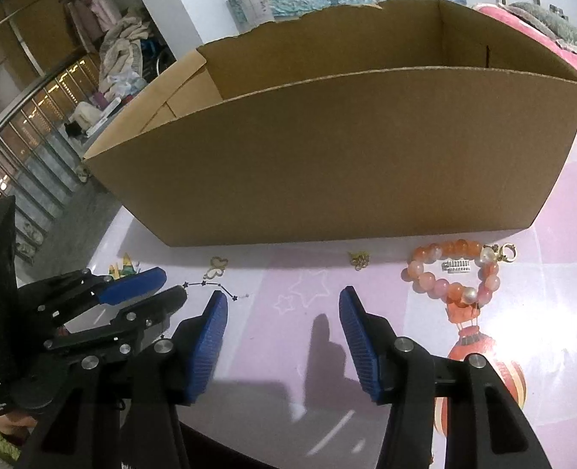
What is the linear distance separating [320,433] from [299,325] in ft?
0.217

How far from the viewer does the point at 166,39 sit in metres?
1.261

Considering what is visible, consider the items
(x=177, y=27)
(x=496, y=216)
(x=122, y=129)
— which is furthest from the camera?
(x=177, y=27)

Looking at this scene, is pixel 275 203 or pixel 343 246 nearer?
pixel 275 203

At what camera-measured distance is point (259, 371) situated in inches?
5.48

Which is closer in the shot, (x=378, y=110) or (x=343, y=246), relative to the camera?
(x=378, y=110)

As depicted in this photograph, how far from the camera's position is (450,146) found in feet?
0.305

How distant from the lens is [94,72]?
5.072 feet

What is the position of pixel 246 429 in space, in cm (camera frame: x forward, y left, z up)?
(12.0, 2.3, -11.2)

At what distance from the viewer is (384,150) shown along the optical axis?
0.103 meters

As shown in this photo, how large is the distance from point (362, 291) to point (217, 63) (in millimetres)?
298

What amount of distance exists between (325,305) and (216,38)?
6.258 ft

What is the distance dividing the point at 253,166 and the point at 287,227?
2.20 inches

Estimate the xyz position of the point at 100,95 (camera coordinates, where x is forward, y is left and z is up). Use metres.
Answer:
(1.222, 1.229, 0.912)

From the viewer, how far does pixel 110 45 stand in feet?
4.097

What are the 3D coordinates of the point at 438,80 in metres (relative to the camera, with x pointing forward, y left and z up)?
(0.069, -0.053, 0.053)

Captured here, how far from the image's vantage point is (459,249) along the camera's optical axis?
13.4 cm

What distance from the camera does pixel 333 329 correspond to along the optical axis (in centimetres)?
14.1

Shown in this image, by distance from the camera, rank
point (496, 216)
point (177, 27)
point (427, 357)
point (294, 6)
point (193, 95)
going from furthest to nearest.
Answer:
point (294, 6), point (177, 27), point (193, 95), point (496, 216), point (427, 357)

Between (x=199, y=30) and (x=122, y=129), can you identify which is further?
(x=199, y=30)

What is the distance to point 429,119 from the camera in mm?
85

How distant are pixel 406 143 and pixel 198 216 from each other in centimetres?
13.4

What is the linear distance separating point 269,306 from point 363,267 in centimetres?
6.3
